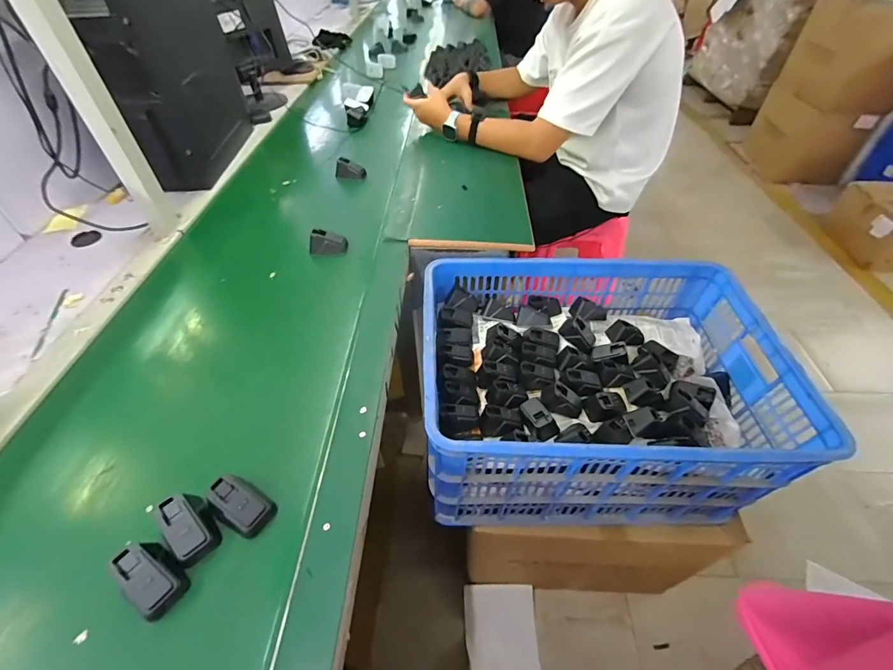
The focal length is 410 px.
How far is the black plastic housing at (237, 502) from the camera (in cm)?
43.1
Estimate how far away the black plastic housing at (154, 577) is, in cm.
38.8
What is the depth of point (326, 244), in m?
0.74
